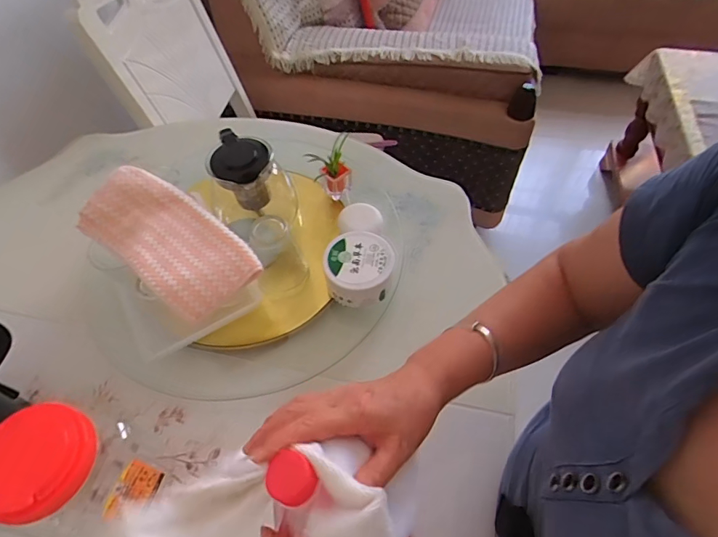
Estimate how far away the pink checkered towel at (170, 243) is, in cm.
52.9
